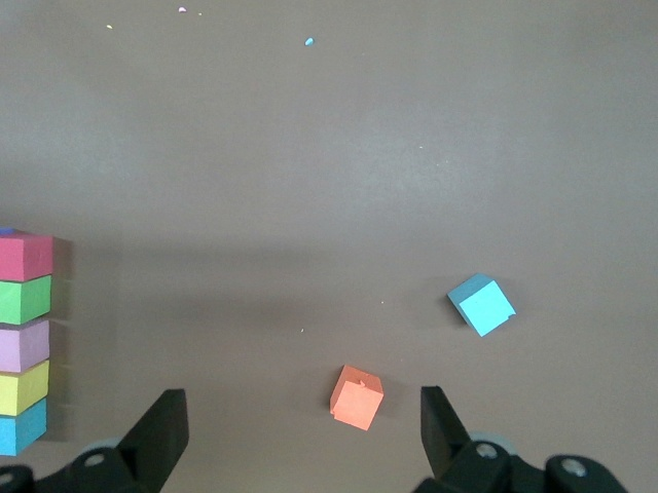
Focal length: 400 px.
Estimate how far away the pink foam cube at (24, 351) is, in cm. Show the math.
Real span ~ 6.9 cm
Opposite edges: (24, 324), (24, 370)
Span in pixels = 370 - 324 = 46 px
Depth = focal length * real span / span in pixels = 400 * 6.9 / 46 = 60.0 cm
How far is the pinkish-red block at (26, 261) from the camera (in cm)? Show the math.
Real span ~ 6.7 cm
Opposite edges: (26, 233), (26, 279)
Span in pixels = 279 - 233 = 46 px
Depth = focal length * real span / span in pixels = 400 * 6.7 / 46 = 58.3 cm
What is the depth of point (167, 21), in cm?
56.5
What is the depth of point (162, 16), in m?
0.565
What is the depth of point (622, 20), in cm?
55.6
